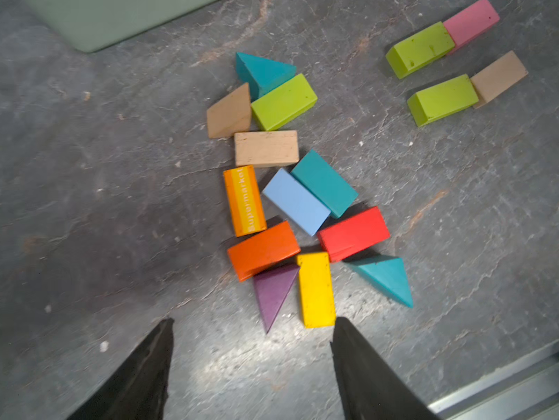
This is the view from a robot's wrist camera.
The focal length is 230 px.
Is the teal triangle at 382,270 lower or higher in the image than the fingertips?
higher
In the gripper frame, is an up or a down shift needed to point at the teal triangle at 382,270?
down
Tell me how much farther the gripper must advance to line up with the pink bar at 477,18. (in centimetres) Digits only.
23.9
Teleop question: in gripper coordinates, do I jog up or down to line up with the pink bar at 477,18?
up
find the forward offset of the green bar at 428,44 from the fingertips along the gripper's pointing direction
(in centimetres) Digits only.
22.0
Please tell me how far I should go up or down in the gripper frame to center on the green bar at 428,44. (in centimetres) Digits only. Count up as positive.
11.6
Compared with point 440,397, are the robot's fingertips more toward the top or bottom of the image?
top
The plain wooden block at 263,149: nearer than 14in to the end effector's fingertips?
yep
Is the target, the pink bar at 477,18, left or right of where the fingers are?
right
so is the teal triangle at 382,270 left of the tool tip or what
nope
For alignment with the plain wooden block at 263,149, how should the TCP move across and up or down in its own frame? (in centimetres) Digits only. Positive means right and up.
(1.2, 3.1)
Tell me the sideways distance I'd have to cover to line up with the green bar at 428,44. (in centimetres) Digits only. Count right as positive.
18.2
